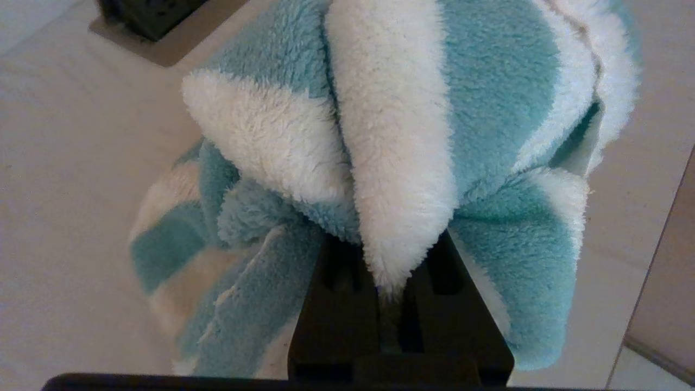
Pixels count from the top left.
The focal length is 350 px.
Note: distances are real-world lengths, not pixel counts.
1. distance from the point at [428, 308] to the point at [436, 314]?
0.3 centimeters
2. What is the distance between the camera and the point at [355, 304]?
8.1 centimeters
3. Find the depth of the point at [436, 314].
7.7 centimeters
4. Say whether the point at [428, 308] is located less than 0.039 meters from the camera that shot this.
no
